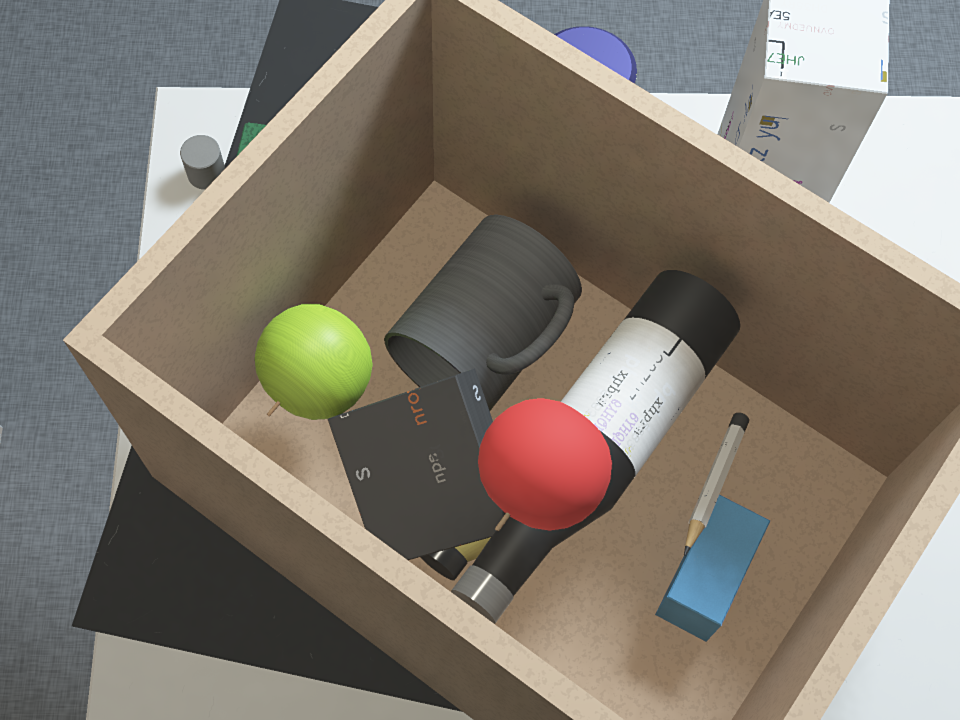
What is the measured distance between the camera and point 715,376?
0.899 m

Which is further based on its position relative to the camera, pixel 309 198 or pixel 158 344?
pixel 309 198

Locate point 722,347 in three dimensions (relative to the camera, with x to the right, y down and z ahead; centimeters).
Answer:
(14.3, -0.7, 78.5)

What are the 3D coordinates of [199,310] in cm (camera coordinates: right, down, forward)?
(-15.7, -2.8, 74.5)

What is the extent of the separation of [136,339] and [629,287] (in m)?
0.343

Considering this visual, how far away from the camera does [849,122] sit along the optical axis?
2.624 ft

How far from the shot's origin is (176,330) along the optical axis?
735 mm

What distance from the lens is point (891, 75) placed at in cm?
193.3

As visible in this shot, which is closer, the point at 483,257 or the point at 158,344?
the point at 158,344

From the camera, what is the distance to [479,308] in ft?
2.702

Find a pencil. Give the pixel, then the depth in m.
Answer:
(716, 478), 0.813 m

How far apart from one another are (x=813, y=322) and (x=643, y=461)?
0.434ft

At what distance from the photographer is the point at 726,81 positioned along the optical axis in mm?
1922

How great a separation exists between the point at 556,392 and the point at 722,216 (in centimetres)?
19.3

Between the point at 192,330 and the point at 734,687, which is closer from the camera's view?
the point at 192,330

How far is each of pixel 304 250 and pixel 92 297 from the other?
3.358ft

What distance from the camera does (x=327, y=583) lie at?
0.746 meters

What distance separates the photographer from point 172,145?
3.161 feet
